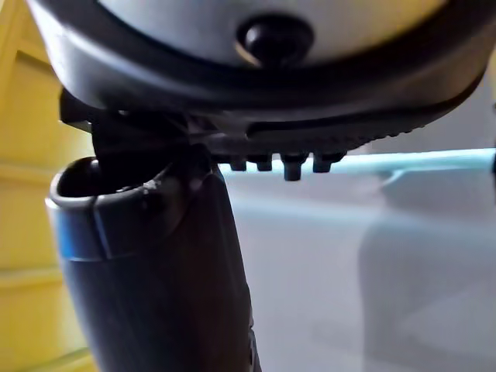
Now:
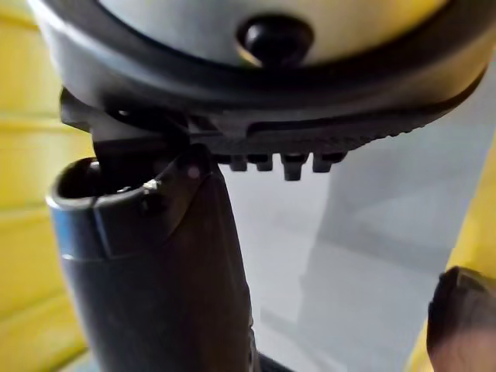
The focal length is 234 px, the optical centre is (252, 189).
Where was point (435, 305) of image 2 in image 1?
out of view
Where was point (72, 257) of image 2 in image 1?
on the gripper
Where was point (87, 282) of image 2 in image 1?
on the gripper
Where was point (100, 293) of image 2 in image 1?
on the gripper
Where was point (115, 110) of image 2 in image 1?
on the gripper
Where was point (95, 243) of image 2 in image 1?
on the gripper
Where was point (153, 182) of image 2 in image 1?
on the gripper
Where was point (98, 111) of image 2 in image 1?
on the gripper
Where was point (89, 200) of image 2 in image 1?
on the gripper
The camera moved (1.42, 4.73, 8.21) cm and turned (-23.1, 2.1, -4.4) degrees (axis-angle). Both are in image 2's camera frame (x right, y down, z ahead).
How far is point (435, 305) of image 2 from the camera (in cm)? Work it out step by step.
Match in image 1: out of view, so can't triangulate
Depth ≈ 11.2 cm
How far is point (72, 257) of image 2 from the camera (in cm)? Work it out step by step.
Match in image 1: it moves with the camera, so can't triangulate
Depth ≈ 5.9 cm
